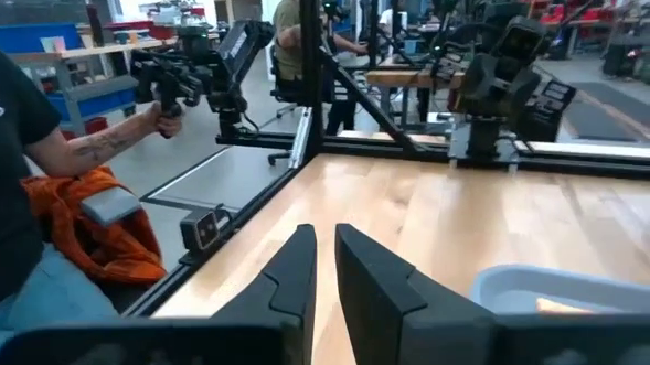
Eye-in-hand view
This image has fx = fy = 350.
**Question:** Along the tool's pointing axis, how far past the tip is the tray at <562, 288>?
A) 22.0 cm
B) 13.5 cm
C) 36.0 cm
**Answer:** A

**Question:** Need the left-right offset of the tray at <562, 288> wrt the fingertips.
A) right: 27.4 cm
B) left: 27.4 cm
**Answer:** A

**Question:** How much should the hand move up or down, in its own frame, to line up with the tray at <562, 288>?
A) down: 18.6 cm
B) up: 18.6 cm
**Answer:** A

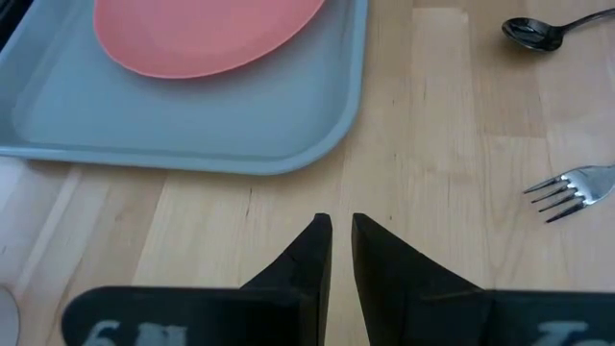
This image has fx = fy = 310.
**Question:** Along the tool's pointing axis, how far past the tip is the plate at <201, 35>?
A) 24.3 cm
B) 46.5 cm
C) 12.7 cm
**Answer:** A

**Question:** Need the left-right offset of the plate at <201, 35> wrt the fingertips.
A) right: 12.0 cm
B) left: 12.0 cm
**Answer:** B

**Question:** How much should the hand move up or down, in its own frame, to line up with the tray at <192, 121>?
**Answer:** Up: 0.7 cm.

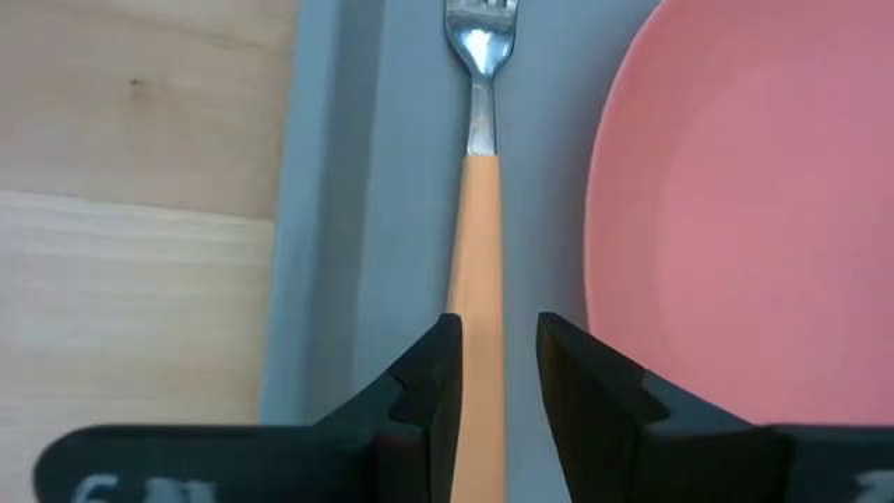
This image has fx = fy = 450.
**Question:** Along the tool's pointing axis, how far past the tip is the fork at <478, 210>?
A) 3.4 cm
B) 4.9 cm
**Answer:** A

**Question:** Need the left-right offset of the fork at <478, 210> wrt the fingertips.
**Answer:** Left: 0.2 cm.

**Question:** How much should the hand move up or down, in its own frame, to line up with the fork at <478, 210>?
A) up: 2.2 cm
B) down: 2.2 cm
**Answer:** A

